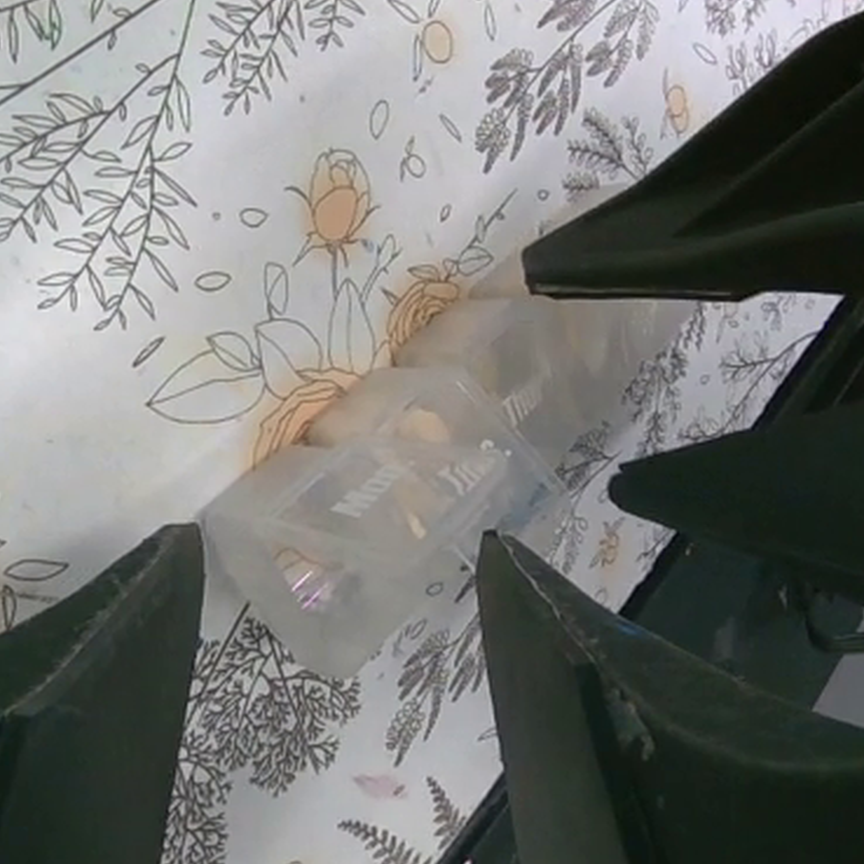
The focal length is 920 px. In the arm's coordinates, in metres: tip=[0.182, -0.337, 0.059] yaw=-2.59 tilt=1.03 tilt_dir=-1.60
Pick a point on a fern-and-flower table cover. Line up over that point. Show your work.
Fern-and-flower table cover: pixel (24, 200)
Spot straight below the gripper: (269, 537)
Error right in the picture: about -0.035 m
Error up in the picture: about 0.057 m
Picture right, in the arm's axes = (cos(yaw), sin(yaw)) = (cos(-2.59), sin(-2.59)) = (-0.852, -0.524)
Picture up, in the arm's axes = (-sin(yaw), cos(yaw)) = (0.524, -0.852)
Move = error right * picture right + error up * picture up = -0.035 * (-0.852, -0.524) + 0.057 * (0.524, -0.852) = (0.060, -0.030) m
Target = tip + move = (0.182, -0.337) + (0.060, -0.030) = (0.242, -0.367) m
Distance to move = sqrt(0.060^2 + (-0.030)^2) = 0.067 m
Lined up to begin with (within 0.02 m)? 0.067 >= 0.02, so no
